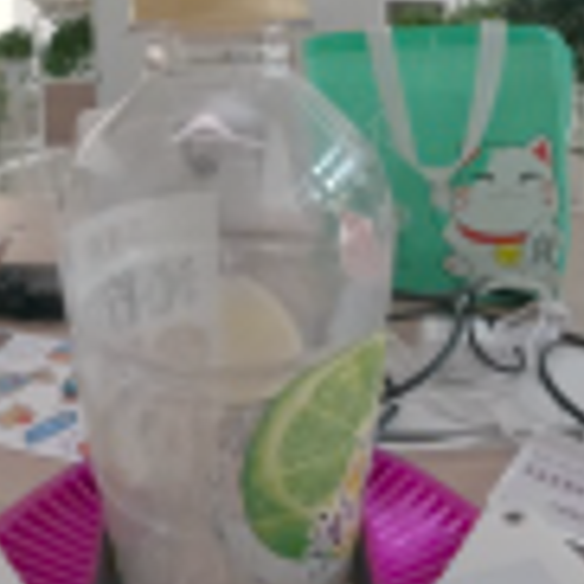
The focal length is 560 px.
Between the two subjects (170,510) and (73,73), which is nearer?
(170,510)

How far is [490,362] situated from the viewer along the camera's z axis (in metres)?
0.38

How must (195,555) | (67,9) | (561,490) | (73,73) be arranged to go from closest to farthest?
(195,555)
(561,490)
(73,73)
(67,9)

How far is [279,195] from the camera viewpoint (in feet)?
0.26

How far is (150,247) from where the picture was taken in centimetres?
7.8

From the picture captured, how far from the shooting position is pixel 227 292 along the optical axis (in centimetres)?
8.0

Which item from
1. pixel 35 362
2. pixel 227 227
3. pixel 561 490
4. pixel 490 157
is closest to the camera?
pixel 227 227

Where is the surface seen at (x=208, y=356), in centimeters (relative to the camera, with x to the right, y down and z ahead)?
(-1.2, 1.0, 8.3)

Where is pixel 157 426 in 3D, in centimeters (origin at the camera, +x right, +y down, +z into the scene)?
(-2.1, 2.2, 8.8)

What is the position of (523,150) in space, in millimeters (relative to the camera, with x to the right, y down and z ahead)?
(205, -117, 453)

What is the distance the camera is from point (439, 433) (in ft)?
1.07

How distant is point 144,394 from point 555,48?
48.9 centimetres

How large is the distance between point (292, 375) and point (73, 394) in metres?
0.32

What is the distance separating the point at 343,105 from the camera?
489 millimetres

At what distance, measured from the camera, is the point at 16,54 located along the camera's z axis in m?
2.84

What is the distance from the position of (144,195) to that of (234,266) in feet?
0.05

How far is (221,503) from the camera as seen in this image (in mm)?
93

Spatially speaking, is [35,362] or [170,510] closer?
[170,510]

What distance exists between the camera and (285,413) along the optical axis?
0.09 meters

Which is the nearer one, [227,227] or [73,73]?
[227,227]

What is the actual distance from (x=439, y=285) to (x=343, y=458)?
0.43 meters

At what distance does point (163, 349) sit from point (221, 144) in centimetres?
3.2

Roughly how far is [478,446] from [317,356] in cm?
26.7
